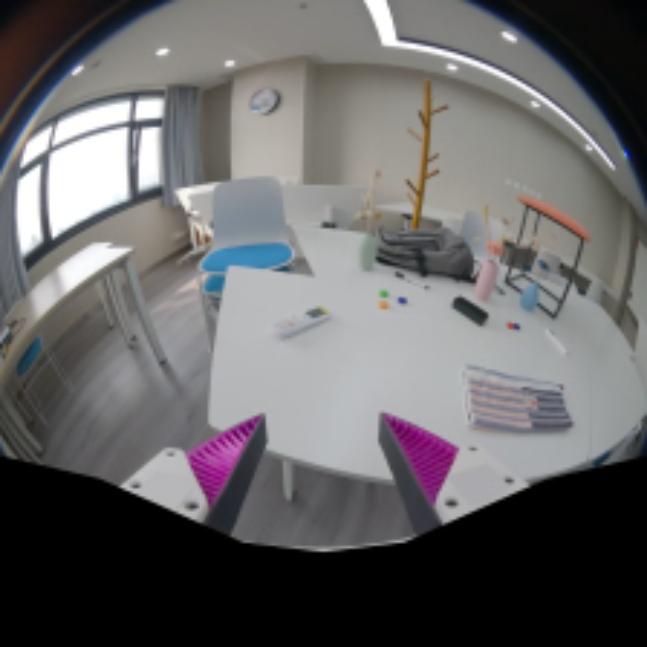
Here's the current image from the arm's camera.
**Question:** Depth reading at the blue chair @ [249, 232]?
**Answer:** Maybe 51.6 in.

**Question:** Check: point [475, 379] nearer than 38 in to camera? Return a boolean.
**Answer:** true

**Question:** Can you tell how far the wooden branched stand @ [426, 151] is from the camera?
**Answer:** Roughly 45.0 in from the viewpoint.

